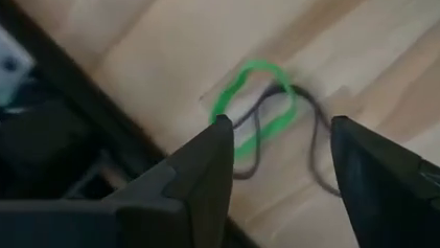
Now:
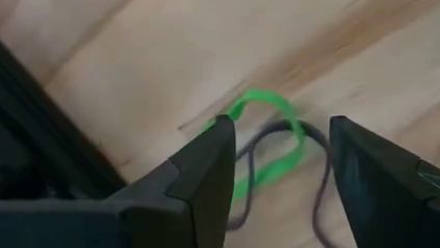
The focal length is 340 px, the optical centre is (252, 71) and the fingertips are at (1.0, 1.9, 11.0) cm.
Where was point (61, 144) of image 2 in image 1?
[108, 119]
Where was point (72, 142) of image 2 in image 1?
[117, 118]
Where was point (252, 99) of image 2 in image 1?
[254, 69]
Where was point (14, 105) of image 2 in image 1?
[72, 90]
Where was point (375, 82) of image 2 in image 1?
[346, 47]
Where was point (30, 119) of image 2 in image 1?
[85, 100]
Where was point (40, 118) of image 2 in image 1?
[91, 100]
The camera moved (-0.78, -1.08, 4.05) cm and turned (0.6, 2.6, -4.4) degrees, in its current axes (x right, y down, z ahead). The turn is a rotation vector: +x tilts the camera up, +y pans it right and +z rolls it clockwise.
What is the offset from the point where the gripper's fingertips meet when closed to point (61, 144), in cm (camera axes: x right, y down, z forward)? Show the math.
In image 1: (108, 119)
Lens distortion: small
With the camera's turn undone = (108, 119) rotated by (-0.6, -2.6, 4.4) degrees = (86, 112)
Shift in y = 112 - 144 = -32 px
Pixels from centre = 112 - 71 = 41 px
Depth = (focal length · move down - pixels from centre · move ahead) / shift = (340 · (-1.08) - 41 · 4.05) / (-32) = (-367.2 - 166.05) / (-32) = -533.25 / (-32) = 16.7 cm
Right of the camera ≈ -9.5 cm
Down from the camera ≈ 3.7 cm
From the fingertips = (right, down, depth) - fingertips = (-9.5, 3.7, 16.7) - (1.0, 1.9, 11.0) = (-10.5, 1.8, 5.7) cm
If I closed now, would that point be between the fingertips? no
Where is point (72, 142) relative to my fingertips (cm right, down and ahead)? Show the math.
In image 1: (117, 118)
Lens distortion: small
With the camera's turn undone = (117, 118) rotated by (-0.6, -2.6, 4.4) degrees = (95, 111)
Shift in y = 111 - 142 = -31 px
Pixels from centre = 111 - 71 = 40 px
Depth = (focal length · move down - pixels from centre · move ahead) / shift = (340 · (-1.08) - 40 · 4.05) / (-31) = (-367.2 - 162) / (-31) = -529.2 / (-31) = 17.1 cm
Right of the camera = (x - centre x) · depth / focal length = (72 - 252) · 17.1 / 340 = -9.1 cm
Down from the camera = (y - centre y) · depth / focal length = (142 - 71) · 17.1 / 340 = 3.6 cm
From the fingertips = (right, down, depth) - fingertips = (-9.1, 3.6, 17.1) - (1.0, 1.9, 11.0) = (-10.1, 1.7, 6.1) cm
If I closed now, would that point be between the fingertips? no
